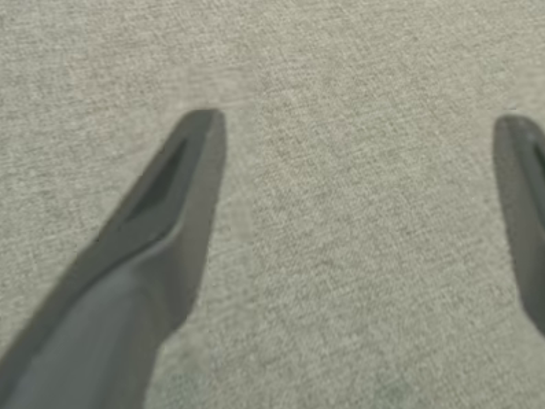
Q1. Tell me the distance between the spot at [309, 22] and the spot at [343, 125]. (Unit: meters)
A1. 0.048 m or so.

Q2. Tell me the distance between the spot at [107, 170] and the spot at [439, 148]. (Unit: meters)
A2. 0.096 m or so.

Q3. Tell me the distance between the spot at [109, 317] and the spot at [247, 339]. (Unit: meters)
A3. 0.086 m or so.

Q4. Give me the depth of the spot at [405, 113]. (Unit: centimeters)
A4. The spot at [405, 113] sits about 20.7 cm away.

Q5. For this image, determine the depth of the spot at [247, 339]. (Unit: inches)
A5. The depth is 6.2 in.

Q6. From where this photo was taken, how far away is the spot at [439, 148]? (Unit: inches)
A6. 7.9 in from the camera.

